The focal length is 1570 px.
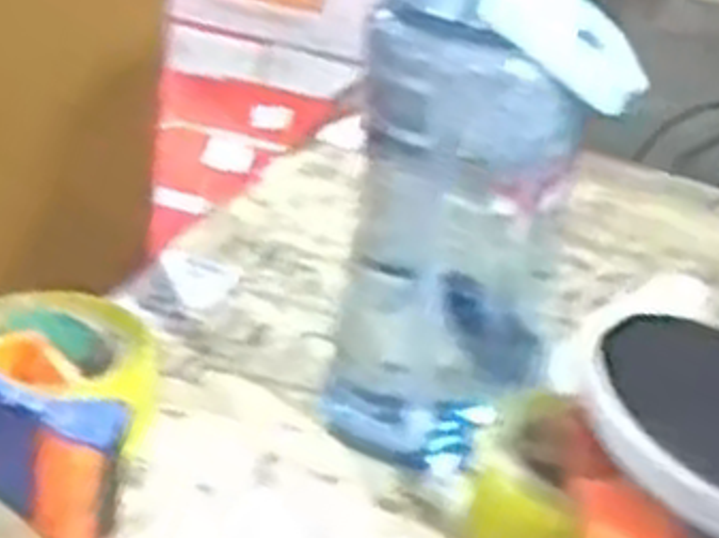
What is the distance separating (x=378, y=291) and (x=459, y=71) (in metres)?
0.123

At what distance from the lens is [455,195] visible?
772mm

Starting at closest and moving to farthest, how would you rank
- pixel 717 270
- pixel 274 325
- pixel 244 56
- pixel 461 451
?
pixel 461 451 < pixel 274 325 < pixel 717 270 < pixel 244 56

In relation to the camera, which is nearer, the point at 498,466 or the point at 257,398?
the point at 498,466

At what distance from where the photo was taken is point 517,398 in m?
0.815

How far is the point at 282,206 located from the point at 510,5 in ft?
1.267

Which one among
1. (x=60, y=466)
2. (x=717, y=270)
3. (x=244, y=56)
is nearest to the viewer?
(x=60, y=466)

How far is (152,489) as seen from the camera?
789 mm

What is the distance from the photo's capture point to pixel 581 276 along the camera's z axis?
1034 mm

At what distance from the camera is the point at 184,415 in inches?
33.56

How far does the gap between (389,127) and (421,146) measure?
18 millimetres

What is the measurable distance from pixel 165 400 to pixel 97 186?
21.0cm

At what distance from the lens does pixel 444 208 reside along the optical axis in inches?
30.55

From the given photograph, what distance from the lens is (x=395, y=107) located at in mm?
752

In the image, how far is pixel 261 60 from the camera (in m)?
1.627

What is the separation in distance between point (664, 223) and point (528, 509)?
18.22 inches

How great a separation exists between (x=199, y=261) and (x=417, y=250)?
254 millimetres

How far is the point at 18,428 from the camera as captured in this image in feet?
2.392

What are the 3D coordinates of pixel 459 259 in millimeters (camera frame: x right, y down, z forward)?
(49, -5, 796)

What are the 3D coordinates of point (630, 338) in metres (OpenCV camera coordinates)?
(0.125, 0.032, 0.751)

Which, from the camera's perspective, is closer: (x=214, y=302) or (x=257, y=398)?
(x=257, y=398)

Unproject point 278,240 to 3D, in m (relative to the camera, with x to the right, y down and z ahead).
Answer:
(-0.053, -0.019, 1.035)

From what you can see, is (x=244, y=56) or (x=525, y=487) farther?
(x=244, y=56)
